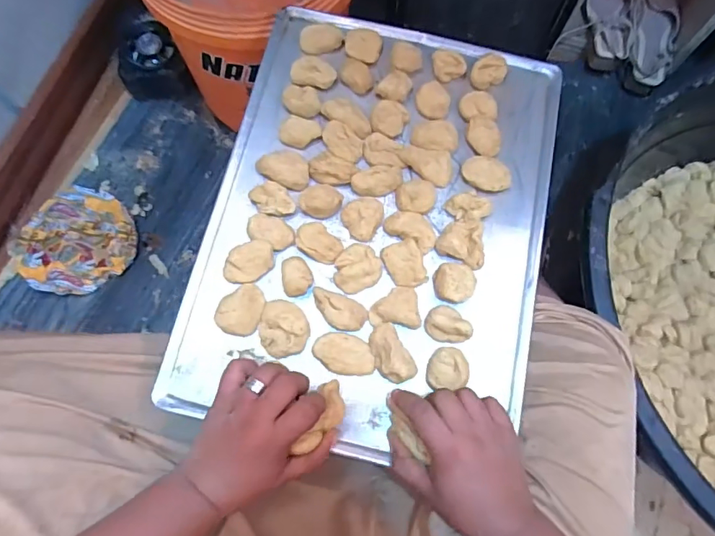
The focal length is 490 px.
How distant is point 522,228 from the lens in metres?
0.499

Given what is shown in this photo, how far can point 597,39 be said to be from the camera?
901 millimetres

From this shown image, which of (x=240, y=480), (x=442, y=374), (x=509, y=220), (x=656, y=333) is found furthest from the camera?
(x=656, y=333)

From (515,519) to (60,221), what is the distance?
2.671ft

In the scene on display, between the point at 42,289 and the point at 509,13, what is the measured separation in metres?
0.909

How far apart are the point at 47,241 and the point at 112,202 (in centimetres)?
11.9

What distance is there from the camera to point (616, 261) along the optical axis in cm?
82.5

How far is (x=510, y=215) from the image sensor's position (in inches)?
19.96

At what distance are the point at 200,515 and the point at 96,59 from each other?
0.812 m

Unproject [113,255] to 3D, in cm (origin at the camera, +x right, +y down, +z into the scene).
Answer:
(-40.8, -2.1, 81.7)

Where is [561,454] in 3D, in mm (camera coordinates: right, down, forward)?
(181, 165, 433)

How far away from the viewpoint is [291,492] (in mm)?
470

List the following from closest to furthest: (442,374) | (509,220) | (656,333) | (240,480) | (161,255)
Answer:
1. (240,480)
2. (442,374)
3. (509,220)
4. (656,333)
5. (161,255)

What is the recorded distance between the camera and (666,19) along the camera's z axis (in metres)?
0.926

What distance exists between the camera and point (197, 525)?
0.367 meters

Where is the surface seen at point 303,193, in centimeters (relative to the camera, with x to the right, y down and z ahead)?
(-5.3, -7.4, 48.7)

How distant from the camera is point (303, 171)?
49.8 cm

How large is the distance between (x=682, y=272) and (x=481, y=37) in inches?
20.89

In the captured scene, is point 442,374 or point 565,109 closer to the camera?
point 442,374

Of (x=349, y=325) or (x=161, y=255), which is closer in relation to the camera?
(x=349, y=325)

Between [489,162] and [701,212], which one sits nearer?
[489,162]

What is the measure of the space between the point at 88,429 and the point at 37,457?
4.3 cm

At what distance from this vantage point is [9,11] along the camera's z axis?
2.278 feet
